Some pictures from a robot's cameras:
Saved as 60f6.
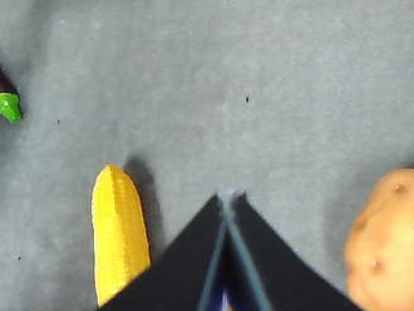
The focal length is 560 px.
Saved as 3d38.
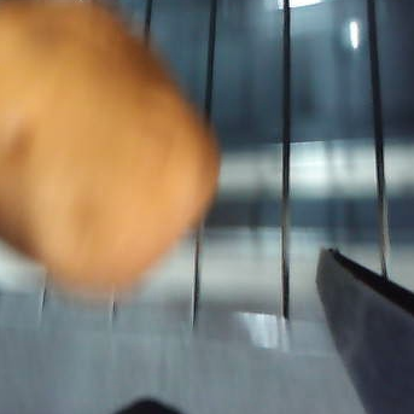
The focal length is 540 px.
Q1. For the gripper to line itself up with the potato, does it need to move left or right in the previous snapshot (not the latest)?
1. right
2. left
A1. 1. right

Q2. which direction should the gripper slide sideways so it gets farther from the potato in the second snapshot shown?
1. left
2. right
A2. 2. right

